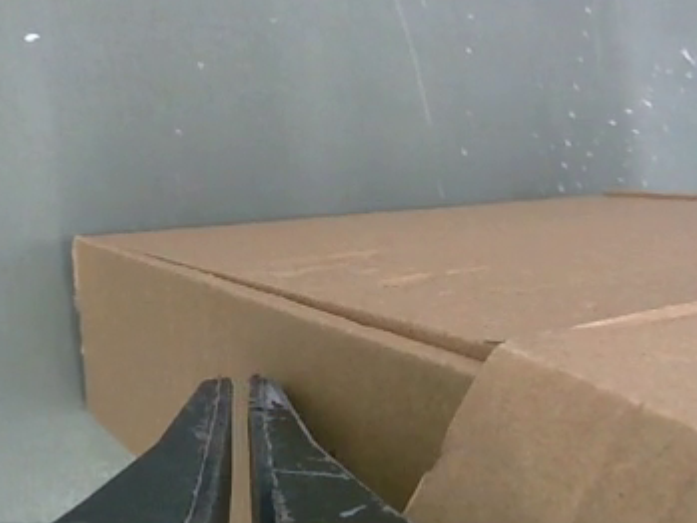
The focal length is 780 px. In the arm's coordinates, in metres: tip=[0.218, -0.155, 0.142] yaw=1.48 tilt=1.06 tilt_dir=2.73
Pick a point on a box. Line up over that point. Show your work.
Box: at (626, 368)
Where the gripper would land: (56, 392)
Error right in the image ≈ 0.025 m
Error up in the image ≈ 0.005 m
Image right, in the arm's axes = (cos(yaw), sin(yaw)) = (cos(1.48), sin(1.48)) = (0.091, 0.996)
Image up, in the arm's axes = (-sin(yaw), cos(yaw)) = (-0.996, 0.091)
Move = error right · image right + error up · image up = 0.025 · (0.091, 0.996) + 0.005 · (-0.996, 0.091) = (-0.003, 0.025) m
Target = tip + move = (0.218, -0.155) + (-0.003, 0.025) = (0.215, -0.130) m
Distance to move = √((-0.003)² + 0.025²) = 0.025 m
Already lined up (within 0.02 m)? 0.025 ≥ 0.02, so no
